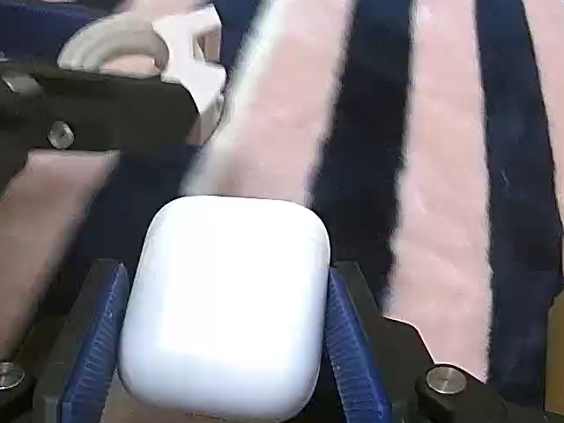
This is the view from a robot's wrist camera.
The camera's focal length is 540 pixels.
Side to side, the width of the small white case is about 4.0 centimetres.
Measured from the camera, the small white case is 10.2 centimetres away.
